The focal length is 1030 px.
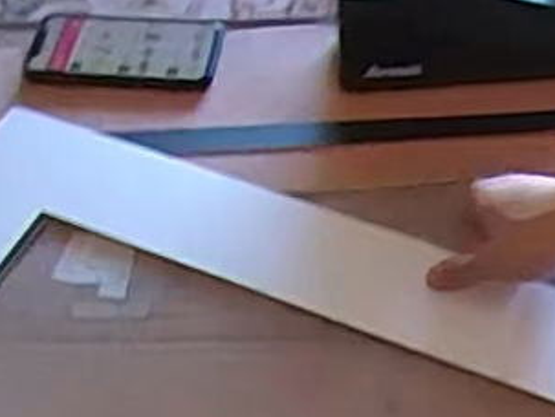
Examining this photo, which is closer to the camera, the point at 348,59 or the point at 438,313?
the point at 438,313

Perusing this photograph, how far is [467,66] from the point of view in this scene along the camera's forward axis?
0.77m

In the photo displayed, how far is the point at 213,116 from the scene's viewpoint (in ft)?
2.55

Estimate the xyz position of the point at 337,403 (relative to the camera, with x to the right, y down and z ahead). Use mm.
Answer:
(37, 119, 625)

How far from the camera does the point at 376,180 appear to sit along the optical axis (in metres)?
0.73

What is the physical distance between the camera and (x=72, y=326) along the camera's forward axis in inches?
26.52

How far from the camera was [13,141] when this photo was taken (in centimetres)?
76.8

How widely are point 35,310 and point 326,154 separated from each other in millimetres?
233

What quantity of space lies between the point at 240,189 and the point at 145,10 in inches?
9.34

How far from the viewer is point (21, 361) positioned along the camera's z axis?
65.9 cm

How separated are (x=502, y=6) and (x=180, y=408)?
1.198 feet

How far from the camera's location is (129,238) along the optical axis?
0.72 m

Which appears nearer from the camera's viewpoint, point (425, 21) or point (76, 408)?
point (76, 408)

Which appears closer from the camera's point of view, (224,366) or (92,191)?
(224,366)

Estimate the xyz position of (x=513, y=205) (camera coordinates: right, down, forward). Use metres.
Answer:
(0.135, -0.002, 0.587)

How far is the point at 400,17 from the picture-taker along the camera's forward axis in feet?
2.44

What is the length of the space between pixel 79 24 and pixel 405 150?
29.0 centimetres

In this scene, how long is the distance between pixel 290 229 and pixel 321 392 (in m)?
0.13

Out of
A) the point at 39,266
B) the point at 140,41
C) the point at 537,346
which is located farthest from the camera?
the point at 140,41

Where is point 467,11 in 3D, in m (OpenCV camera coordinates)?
(0.136, -0.141, 0.745)

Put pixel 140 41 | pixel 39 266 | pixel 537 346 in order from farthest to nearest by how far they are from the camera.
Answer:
pixel 140 41
pixel 39 266
pixel 537 346

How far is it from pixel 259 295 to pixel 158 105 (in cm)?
19.7

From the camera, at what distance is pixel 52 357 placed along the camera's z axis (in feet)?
2.17
